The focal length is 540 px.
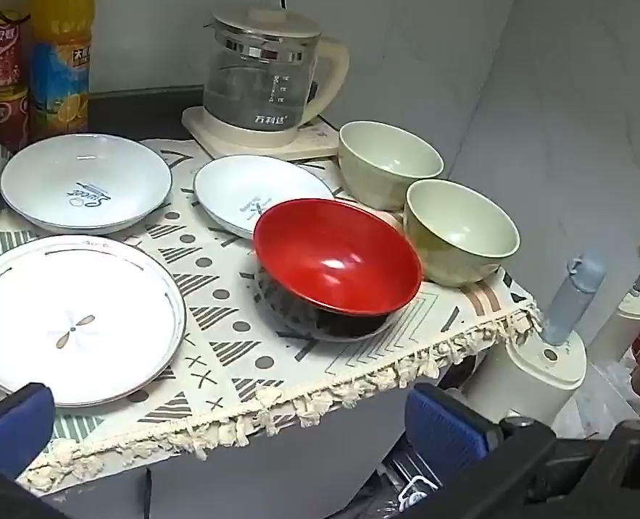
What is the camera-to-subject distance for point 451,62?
1.150 m

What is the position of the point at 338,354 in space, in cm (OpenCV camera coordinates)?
(1.9, 9.1, 51.5)

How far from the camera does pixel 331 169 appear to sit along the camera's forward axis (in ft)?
2.591

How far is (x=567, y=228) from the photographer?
46.72 inches

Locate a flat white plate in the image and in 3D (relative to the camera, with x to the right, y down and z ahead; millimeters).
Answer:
[73, 320], at (-219, 55, 445)

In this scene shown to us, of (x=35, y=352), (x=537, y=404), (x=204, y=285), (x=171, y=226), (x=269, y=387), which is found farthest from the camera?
(x=537, y=404)

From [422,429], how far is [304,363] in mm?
371

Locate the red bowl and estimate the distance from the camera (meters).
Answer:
(336, 275), 0.568 meters

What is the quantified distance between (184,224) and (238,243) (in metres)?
0.067

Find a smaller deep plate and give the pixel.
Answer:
[249,199]

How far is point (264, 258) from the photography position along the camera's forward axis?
474 millimetres

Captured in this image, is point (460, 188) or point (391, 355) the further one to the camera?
point (460, 188)

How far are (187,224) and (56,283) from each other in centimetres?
17.8

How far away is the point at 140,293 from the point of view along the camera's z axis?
0.484 m

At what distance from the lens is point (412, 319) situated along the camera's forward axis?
0.583 m

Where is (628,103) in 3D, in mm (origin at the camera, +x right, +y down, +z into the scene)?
(673, -324, 989)

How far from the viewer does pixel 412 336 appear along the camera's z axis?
56.8 cm

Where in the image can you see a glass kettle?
[264,79]

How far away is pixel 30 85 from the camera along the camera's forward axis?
58.6 cm

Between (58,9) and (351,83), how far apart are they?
60.8cm

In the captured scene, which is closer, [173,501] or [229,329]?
[229,329]
